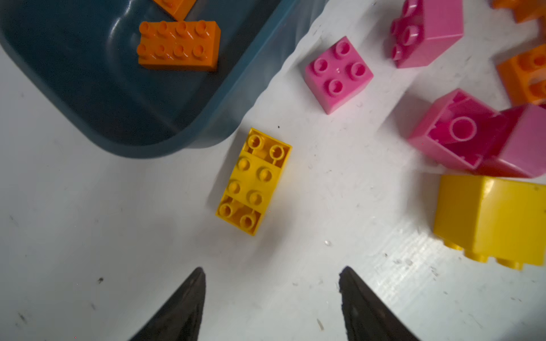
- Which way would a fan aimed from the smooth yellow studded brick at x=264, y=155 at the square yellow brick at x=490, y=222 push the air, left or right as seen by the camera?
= right
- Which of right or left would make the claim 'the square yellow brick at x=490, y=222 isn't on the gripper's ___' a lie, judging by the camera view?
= right
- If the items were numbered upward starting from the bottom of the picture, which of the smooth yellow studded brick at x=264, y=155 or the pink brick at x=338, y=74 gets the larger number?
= the pink brick
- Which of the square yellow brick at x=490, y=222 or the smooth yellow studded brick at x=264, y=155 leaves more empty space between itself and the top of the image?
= the square yellow brick
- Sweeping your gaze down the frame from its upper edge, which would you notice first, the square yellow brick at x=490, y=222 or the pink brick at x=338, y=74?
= the pink brick
